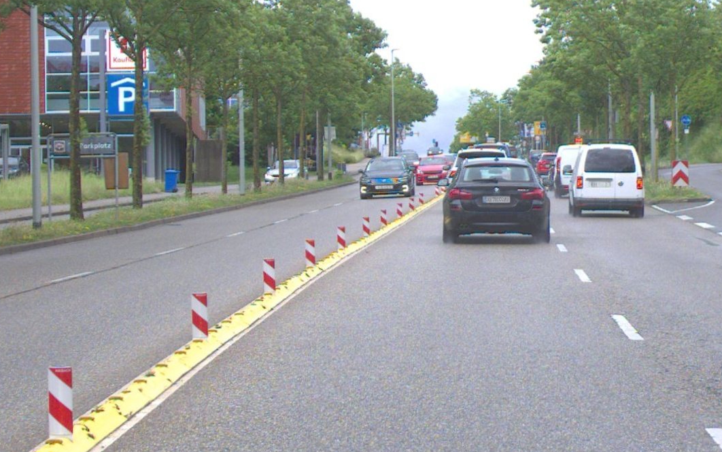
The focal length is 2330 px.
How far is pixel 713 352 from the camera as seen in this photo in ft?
59.2

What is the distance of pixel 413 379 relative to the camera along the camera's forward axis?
51.4ft

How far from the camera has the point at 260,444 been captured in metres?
12.2

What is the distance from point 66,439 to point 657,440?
124 inches

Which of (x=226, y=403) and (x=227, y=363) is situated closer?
(x=226, y=403)

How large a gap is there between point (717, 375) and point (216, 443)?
514cm

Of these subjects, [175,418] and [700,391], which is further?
[700,391]

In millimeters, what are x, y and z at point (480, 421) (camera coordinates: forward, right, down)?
(13186, 677, 1094)

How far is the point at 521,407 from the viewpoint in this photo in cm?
1398

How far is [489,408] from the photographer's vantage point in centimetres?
1400

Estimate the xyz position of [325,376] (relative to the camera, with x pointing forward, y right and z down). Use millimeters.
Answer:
(15834, -239, 1013)

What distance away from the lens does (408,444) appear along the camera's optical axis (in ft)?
40.5

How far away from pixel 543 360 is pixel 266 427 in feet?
14.8

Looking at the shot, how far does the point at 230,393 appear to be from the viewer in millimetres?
14757

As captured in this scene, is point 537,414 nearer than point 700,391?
Yes

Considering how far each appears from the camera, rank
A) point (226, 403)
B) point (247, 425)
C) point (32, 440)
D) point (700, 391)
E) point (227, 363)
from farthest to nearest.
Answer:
point (227, 363), point (700, 391), point (226, 403), point (247, 425), point (32, 440)

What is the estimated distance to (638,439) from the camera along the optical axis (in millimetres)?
12566

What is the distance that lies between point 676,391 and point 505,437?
294cm

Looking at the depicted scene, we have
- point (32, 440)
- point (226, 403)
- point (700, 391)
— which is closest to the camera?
point (32, 440)

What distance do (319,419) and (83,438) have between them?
2226 millimetres

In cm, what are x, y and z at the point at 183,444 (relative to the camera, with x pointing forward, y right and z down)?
(1220, -92, 113)

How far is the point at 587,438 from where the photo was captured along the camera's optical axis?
1246 centimetres

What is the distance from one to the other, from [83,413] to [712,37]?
205 ft
